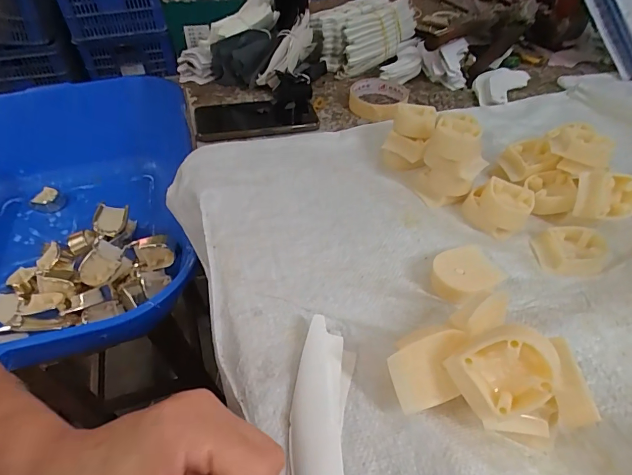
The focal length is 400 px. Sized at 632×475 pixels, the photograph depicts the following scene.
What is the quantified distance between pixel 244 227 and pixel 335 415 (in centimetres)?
20.8

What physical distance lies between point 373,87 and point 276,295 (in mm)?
418

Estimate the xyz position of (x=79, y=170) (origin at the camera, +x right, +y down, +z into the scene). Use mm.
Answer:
(-495, -141, 840)

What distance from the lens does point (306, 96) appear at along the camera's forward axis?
635 millimetres

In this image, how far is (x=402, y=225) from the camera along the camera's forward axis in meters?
0.426

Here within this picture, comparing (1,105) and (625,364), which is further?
(1,105)

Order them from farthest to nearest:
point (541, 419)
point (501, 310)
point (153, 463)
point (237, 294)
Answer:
1. point (237, 294)
2. point (501, 310)
3. point (541, 419)
4. point (153, 463)

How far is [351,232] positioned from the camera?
16.45 inches

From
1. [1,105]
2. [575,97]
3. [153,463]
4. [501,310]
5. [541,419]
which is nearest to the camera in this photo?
[153,463]

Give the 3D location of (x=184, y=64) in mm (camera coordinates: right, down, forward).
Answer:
(-208, -272, 635)

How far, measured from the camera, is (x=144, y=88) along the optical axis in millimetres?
807

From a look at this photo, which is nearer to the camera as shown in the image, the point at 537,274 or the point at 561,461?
the point at 561,461

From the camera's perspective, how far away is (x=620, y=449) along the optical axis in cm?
27.6

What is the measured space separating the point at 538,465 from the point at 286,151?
0.399 metres

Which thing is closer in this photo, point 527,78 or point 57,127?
point 527,78

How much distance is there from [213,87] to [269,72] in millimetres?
94

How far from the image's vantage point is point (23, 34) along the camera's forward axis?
59.90 inches

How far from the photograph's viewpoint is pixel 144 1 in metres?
1.587

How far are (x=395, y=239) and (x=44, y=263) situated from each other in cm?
56.2

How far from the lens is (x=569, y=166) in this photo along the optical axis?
0.442 meters

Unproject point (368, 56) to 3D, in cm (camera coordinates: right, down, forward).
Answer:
(8.9, -30.7, 68.5)

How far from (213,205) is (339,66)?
1.284 ft

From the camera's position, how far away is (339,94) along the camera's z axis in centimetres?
63.8
